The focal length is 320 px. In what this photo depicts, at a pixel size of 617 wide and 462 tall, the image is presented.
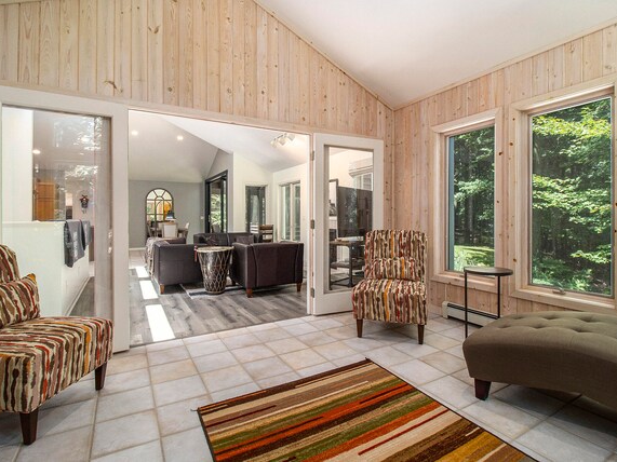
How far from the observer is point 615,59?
2.32m

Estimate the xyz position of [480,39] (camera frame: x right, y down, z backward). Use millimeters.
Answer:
(1562, -1739, -2881)

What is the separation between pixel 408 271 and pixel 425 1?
245cm

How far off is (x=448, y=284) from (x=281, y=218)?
579 centimetres

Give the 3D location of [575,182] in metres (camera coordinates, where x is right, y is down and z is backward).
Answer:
(2.29, -0.41, -2.69)

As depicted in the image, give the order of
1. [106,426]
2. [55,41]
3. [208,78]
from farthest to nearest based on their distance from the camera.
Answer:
[208,78] → [55,41] → [106,426]

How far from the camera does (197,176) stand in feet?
40.6

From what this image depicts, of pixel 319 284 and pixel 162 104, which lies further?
pixel 319 284

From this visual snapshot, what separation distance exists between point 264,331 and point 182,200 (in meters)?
10.8

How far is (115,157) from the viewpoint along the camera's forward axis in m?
2.79

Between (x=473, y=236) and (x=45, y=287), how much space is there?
413cm

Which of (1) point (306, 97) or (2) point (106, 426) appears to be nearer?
(2) point (106, 426)

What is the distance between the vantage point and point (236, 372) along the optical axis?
2.42 metres

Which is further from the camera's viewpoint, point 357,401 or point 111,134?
point 111,134

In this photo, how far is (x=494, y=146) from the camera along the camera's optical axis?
10.6ft

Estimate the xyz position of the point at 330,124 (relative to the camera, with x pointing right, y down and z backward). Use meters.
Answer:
(0.26, -1.26, -3.83)

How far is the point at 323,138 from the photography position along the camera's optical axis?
370 cm

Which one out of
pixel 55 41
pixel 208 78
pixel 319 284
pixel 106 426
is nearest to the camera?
pixel 106 426

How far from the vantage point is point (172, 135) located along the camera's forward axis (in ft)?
29.9

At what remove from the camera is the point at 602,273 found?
2525 mm

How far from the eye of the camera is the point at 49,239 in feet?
9.41

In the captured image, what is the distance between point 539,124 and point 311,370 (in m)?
2.97

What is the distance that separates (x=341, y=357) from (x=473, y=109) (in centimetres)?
281
